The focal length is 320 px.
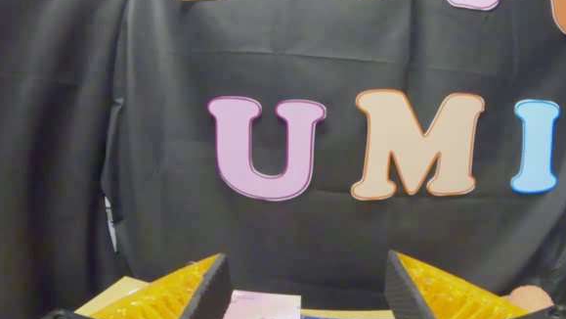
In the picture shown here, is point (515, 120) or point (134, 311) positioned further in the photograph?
point (515, 120)

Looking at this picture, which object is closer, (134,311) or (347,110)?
(134,311)

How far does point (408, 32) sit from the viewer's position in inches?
29.13

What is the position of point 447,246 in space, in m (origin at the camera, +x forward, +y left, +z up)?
(0.802, -0.460, -0.293)

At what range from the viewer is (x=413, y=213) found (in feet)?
2.636

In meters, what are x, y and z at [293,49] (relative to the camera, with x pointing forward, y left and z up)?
(0.789, -0.023, 0.327)

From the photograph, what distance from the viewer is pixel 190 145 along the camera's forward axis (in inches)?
33.74

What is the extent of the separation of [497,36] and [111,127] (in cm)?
117.7

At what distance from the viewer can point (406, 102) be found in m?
0.770

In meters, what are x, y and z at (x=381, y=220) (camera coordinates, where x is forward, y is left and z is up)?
(0.816, -0.260, -0.191)

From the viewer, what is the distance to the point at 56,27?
0.615 m

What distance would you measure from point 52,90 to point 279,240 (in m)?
0.771

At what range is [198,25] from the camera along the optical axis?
2.667 ft

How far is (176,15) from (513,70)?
100.7 centimetres

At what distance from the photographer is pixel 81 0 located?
657 millimetres

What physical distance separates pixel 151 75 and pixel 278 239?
0.636 meters

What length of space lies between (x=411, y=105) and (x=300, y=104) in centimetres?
28.8

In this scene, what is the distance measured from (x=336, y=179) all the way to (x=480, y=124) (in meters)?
0.434

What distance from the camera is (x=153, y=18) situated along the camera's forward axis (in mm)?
814

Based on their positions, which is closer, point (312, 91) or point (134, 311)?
point (134, 311)

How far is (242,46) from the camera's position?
0.805 m
